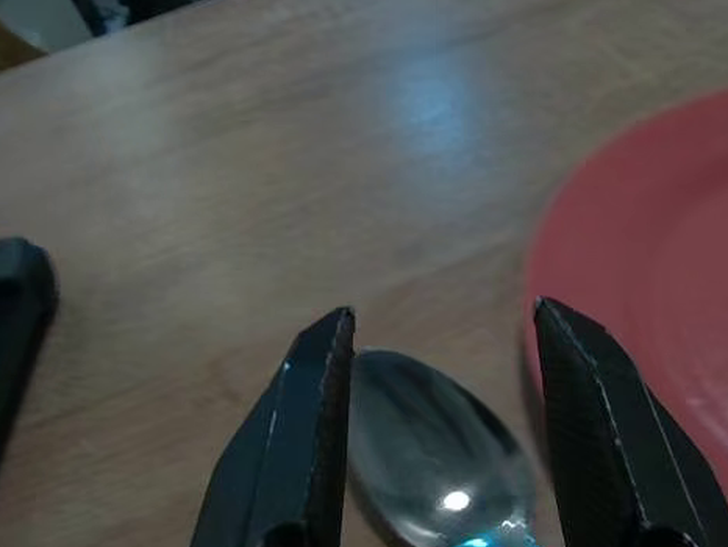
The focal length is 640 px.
Depth reading at the spoon at pixel (x=441, y=471)? I need it in centimetres. Roughly is fine.
=> 17 cm
Which would the camera see as farther away: the surface at (x=336, y=169) or the surface at (x=17, y=455)?
=> The surface at (x=336, y=169)
Calculate the distance from the surface at (x=622, y=119) to the spoon at pixel (x=441, y=471). I need it in centimetres. Roughly is fine.
=> 19 cm
